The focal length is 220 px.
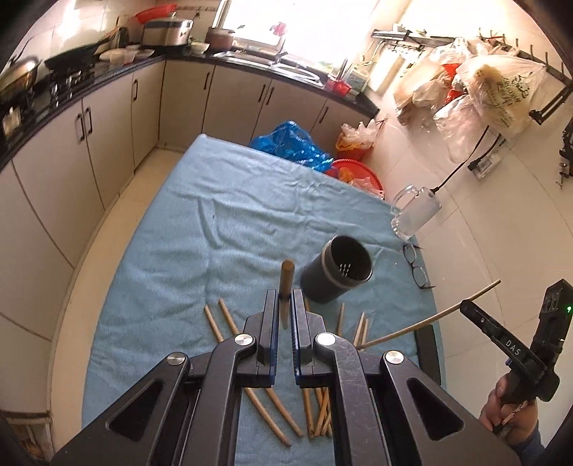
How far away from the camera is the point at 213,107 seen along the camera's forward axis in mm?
1205

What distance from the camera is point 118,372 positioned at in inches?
7.15

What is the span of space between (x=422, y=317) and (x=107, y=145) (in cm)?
142.2

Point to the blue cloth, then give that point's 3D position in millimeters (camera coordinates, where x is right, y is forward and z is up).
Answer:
(214, 222), at (-125, 377, 29)

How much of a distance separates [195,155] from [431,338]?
70.3cm

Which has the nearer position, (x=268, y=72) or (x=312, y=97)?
(x=268, y=72)

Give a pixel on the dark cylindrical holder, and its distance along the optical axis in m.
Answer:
(336, 272), 0.292 m

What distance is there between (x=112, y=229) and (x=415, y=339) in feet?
4.624

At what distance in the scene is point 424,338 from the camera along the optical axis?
38.8 cm

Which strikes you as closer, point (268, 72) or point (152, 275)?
point (152, 275)

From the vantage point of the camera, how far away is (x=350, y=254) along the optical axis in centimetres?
34.4

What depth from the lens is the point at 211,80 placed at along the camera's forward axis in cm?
105.3

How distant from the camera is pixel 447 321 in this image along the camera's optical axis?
0.529 m

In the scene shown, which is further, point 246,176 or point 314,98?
point 314,98

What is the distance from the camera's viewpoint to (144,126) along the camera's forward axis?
107.2cm

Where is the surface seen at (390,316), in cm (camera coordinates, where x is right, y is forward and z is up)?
(22.0, 40.1, -16.1)

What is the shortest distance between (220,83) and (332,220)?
3.938ft

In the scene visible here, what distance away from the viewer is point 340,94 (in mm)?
1186

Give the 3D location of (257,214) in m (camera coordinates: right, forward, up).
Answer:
(-0.053, 0.426, 0.048)
